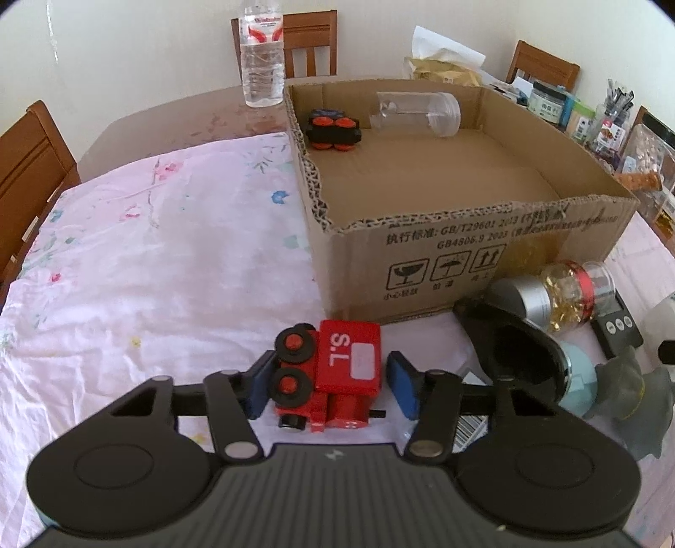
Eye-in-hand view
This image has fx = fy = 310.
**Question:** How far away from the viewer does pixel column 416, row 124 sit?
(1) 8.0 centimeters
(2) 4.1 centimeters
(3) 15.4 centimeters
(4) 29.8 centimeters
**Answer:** 4

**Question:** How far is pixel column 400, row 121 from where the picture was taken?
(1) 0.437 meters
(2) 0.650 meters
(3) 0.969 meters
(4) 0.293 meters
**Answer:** 4

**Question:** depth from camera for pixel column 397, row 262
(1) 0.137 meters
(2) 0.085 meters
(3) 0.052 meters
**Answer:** 1

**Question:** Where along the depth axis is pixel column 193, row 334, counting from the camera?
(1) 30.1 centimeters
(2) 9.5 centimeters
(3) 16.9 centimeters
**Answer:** 3

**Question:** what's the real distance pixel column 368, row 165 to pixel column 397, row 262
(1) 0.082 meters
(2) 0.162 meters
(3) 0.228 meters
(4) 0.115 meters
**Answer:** 2

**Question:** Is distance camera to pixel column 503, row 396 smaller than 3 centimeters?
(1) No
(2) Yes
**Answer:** 1

